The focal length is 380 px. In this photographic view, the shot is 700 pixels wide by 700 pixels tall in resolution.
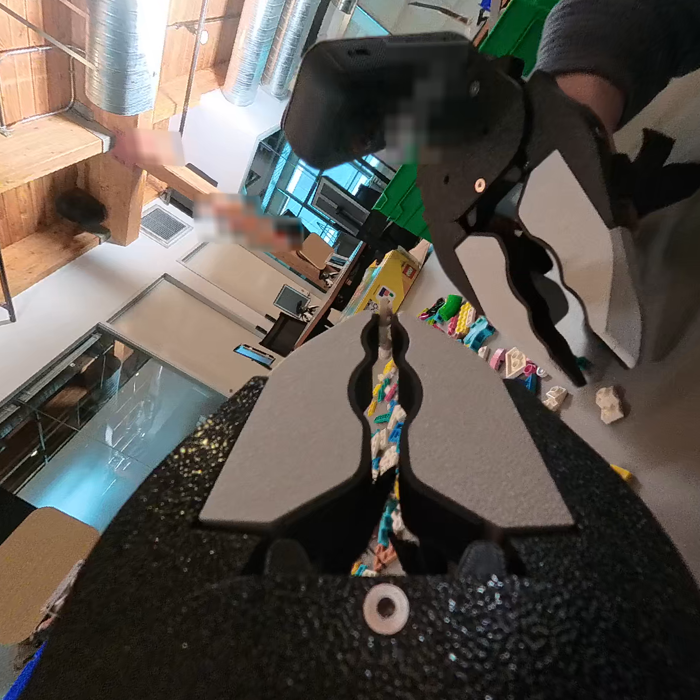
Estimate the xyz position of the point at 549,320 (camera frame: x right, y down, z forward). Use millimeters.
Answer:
(98, -15, 179)

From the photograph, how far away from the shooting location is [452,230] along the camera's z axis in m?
0.20

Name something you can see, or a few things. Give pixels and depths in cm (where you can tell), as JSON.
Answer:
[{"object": "yellow box", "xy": [395, 281], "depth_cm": 65.3}, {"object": "white plate", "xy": [385, 333]}]

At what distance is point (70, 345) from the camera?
150.47 inches

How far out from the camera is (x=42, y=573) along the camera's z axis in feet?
4.36

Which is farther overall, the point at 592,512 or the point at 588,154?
the point at 588,154

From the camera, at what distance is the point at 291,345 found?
395.9 cm

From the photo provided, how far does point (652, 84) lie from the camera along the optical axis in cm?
17.1

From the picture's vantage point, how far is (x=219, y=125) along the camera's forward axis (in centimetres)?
468.4

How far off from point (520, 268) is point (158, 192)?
234.81 inches

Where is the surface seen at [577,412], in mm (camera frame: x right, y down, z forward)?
(108, 29, 172)

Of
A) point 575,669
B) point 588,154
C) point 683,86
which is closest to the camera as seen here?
point 575,669

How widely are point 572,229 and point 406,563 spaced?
0.19 m

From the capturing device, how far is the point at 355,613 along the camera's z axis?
5.0 cm

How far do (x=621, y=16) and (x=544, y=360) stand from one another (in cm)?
15.9

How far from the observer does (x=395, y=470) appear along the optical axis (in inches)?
11.90

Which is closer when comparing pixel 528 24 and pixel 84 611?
pixel 84 611

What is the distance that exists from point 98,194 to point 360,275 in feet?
10.07
